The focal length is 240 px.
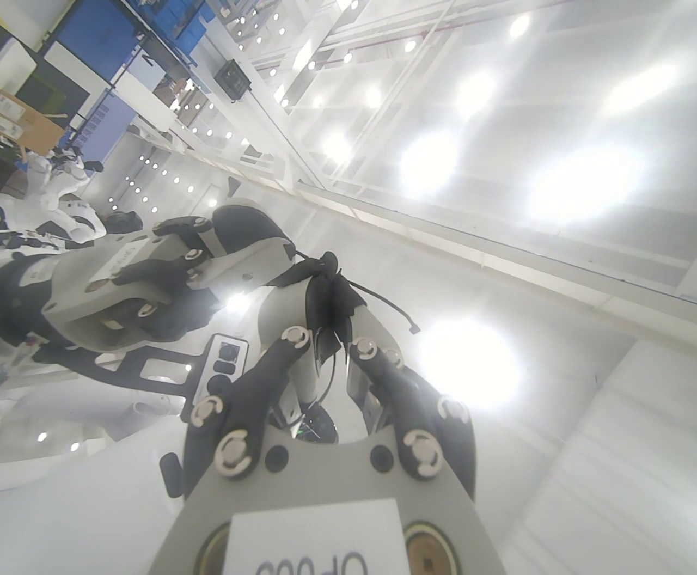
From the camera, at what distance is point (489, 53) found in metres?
3.50

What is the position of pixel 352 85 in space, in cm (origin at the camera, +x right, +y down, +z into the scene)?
(35.0, -400.9, 487.0)

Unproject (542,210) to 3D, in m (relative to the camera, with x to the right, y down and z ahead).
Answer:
(1.809, -0.658, 2.123)

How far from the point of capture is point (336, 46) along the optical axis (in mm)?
5340

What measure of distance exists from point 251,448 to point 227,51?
152.89 inches

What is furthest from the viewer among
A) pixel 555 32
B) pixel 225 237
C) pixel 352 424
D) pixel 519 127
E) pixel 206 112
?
pixel 206 112

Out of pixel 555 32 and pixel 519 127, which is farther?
pixel 555 32

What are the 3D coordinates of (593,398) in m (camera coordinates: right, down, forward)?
(1.774, 0.773, 1.668)

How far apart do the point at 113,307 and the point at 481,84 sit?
4.71 meters

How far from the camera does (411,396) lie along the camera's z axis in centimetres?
7.8

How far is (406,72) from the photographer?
12.820 feet

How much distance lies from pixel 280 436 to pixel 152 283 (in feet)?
0.37

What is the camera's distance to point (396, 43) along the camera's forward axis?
4441mm

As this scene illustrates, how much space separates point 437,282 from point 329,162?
271.1 cm

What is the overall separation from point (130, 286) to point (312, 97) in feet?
22.21

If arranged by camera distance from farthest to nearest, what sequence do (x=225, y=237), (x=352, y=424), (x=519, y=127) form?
(x=519, y=127)
(x=352, y=424)
(x=225, y=237)

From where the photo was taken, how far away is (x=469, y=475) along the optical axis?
0.215ft

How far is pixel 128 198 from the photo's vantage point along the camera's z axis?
635.8 centimetres

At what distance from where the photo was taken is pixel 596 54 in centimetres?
284.8

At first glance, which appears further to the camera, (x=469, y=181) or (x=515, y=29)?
(x=515, y=29)

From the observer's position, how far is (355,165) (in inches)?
142.32

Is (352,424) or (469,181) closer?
(352,424)

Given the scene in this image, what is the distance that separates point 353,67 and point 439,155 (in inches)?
140.43
